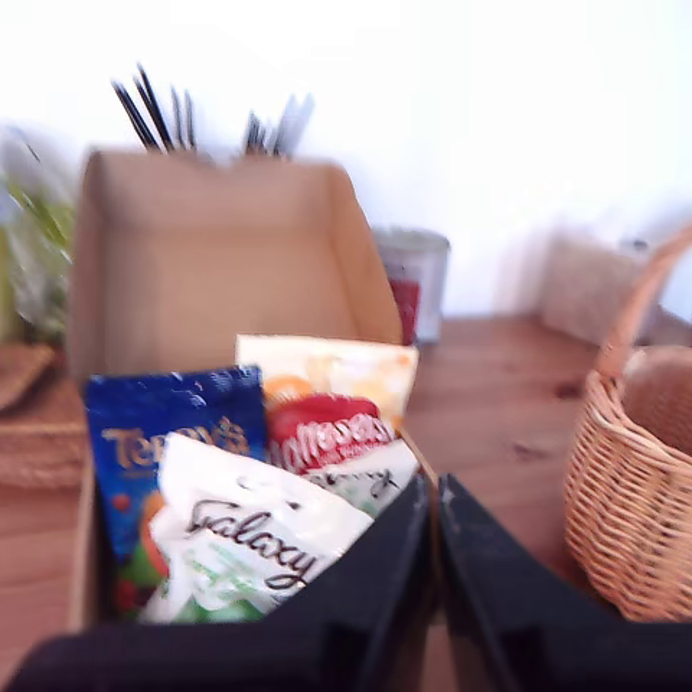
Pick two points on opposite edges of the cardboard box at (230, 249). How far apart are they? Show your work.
Physical size: about 21.2 cm
Endpoints: (72, 270), (370, 232)
Size in the image = sqrt((370 - 72)^2 + (270 - 232)^2) = 300 px
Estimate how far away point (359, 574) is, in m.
0.091
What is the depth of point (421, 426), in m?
0.592
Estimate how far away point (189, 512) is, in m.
0.318
